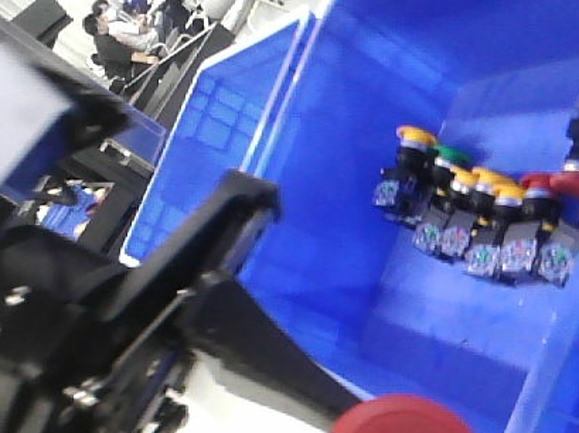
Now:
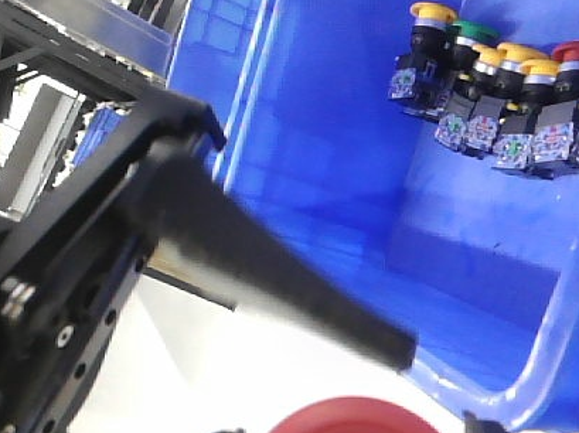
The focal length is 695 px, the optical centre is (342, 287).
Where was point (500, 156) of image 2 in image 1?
[471, 263]
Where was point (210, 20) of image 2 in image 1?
[203, 118]
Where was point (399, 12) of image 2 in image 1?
[387, 132]
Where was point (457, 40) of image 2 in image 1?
[436, 161]
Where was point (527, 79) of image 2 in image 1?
[497, 201]
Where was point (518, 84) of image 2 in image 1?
[489, 203]
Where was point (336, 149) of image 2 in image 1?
[321, 244]
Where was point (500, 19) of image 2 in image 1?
[473, 147]
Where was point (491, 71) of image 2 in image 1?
[465, 190]
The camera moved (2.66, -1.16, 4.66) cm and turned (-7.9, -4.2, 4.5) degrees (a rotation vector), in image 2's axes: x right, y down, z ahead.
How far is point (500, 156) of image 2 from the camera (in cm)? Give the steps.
Match in image 1: (471, 263)
Lens distortion: small
Without the rotation = (471, 263) rotated by (7.9, 4.2, -4.5) degrees = (521, 152)
Shift in x = 521 - 500 = 21 px
Pixels from centre = 521 - 342 = 179 px
Depth = (focal length · move right - pixels from centre · move ahead) / shift = (695 · 2.66 - 179 · 4.66) / 21 = (1848.7 - 834.14) / 21 = 1014.56 / 21 = 48.3 cm
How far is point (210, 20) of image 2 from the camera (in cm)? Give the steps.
Match in image 1: (203, 118)
Lens distortion: small
Without the rotation = (203, 118) rotated by (7.9, 4.2, -4.5) degrees = (234, 25)
Shift in x = 234 - 210 = 24 px
Pixels from centre = 234 - 342 = -108 px
Depth = (focal length · move right - pixels from centre · move ahead) / shift = (695 · 2.66 - (-108) · 4.66) / 24 = (1848.7 - (-503.28)) / 24 = 2351.98 / 24 = 98.0 cm
